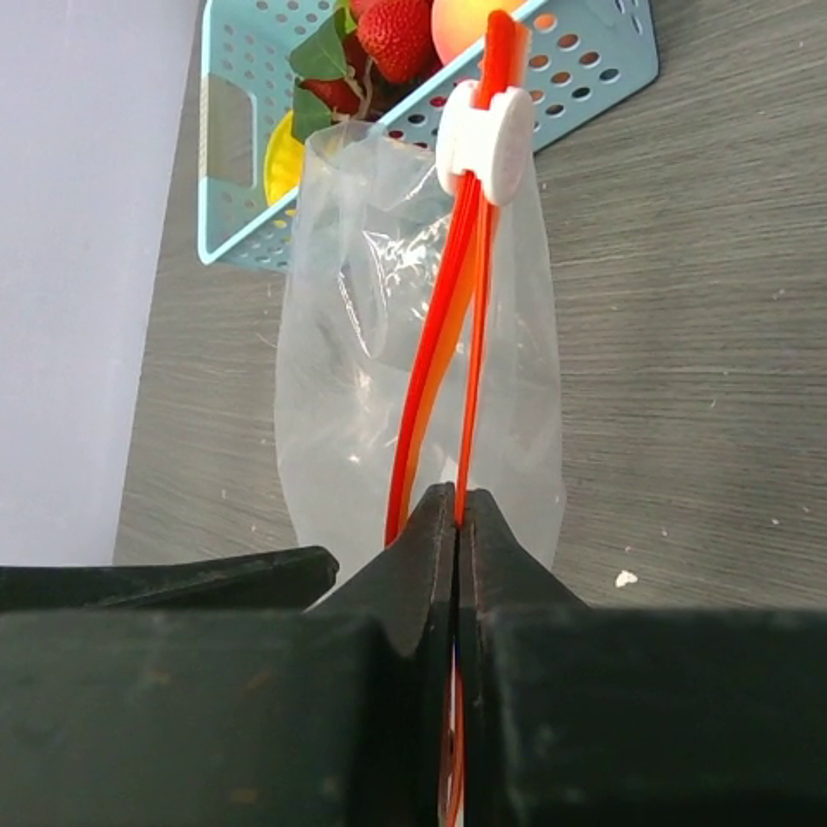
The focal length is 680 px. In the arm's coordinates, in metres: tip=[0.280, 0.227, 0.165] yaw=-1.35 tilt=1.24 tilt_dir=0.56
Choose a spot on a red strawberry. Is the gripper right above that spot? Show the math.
Red strawberry: at (336, 95)
Where the gripper would land: (741, 532)
Offset right in the image ≈ -0.141 m
Offset up in the image ≈ 0.216 m
Image right, in the arm's axes = (cos(yaw), sin(yaw)) = (cos(-1.35), sin(-1.35)) = (0.219, -0.976)
Image up, in the arm's axes = (-sin(yaw), cos(yaw)) = (0.976, 0.219)
Move = offset right × image right + offset up × image up = -0.141 × (0.219, -0.976) + 0.216 × (0.976, 0.219) = (0.180, 0.185) m
New position = tip + move = (0.280, 0.227) + (0.180, 0.185) = (0.460, 0.412) m
Length of the move = √(0.180² + 0.185²) = 0.258 m
Lined up (within 0.02 m)? 0.258 ≥ 0.02, so no
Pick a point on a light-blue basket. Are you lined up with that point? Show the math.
Light-blue basket: at (593, 47)
Where the gripper would land: (741, 532)
Offset right in the image ≈ -0.020 m
Offset up in the image ≈ 0.195 m
Image right, in the arm's axes = (cos(yaw), sin(yaw)) = (cos(-1.35), sin(-1.35)) = (0.219, -0.976)
Image up, in the arm's axes = (-sin(yaw), cos(yaw)) = (0.976, 0.219)
Move = offset right × image right + offset up × image up = -0.020 × (0.219, -0.976) + 0.195 × (0.976, 0.219) = (0.186, 0.062) m
New position = tip + move = (0.280, 0.227) + (0.186, 0.062) = (0.466, 0.289) m
Length of the move = √(0.186² + 0.062²) = 0.196 m
Lined up (within 0.02 m)? 0.196 ≥ 0.02, so no
